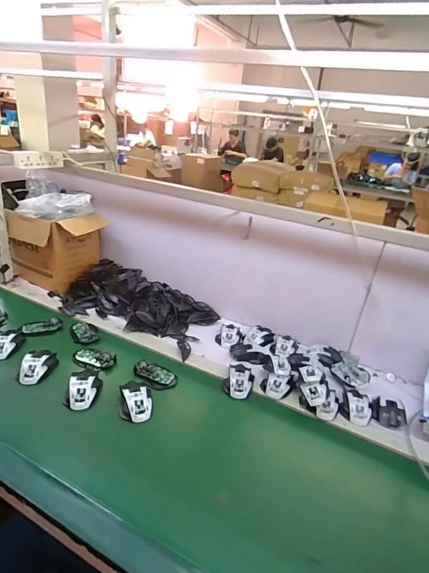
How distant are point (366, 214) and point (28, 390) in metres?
1.60

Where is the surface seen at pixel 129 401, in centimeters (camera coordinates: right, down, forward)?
(-18.6, 25.2, 76.7)

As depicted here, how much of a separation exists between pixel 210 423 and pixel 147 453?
0.494ft

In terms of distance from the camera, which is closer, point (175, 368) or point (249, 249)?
point (175, 368)

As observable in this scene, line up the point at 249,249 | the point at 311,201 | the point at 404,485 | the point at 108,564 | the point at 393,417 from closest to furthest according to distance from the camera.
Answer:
the point at 108,564 → the point at 404,485 → the point at 393,417 → the point at 249,249 → the point at 311,201

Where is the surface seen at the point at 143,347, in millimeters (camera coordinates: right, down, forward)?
(-201, 172, 995)

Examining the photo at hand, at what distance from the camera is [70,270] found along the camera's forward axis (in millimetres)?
1229

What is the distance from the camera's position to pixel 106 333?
3.365ft

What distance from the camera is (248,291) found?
119.7 centimetres

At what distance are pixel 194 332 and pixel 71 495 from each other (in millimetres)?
583

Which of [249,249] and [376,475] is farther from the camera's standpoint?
[249,249]

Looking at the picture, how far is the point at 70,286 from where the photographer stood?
1227 millimetres

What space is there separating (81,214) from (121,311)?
374 millimetres

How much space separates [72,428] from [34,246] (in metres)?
0.70

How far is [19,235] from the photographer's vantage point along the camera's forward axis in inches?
46.59

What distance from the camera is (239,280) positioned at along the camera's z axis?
3.911 ft

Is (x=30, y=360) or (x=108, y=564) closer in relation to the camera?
(x=108, y=564)

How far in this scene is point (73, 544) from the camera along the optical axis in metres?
0.54

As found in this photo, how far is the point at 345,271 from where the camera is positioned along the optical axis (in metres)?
1.00

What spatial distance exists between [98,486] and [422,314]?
0.87 metres

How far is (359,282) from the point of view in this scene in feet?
3.25

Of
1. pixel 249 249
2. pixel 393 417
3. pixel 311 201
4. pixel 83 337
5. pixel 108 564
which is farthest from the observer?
pixel 311 201

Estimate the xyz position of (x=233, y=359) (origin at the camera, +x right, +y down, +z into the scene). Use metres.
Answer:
(0.053, 0.207, 0.988)
